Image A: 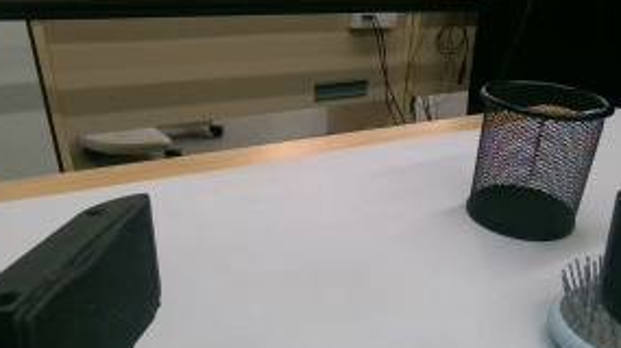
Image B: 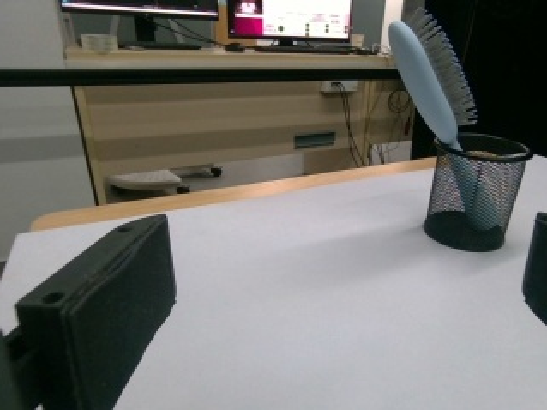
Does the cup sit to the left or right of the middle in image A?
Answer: right
